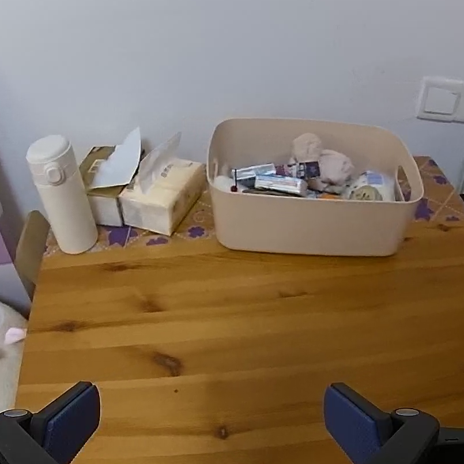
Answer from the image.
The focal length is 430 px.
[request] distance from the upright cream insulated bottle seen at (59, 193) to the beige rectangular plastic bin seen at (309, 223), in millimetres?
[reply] 360 mm
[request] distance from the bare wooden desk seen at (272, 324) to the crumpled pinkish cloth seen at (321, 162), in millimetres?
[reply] 276 mm
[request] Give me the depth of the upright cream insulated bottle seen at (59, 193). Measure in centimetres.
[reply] 59.8 cm
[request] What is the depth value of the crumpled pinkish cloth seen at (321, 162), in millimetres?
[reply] 638 mm
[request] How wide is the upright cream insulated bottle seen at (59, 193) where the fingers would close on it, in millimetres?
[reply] 70 mm
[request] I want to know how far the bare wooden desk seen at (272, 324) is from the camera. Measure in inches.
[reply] 21.4 in
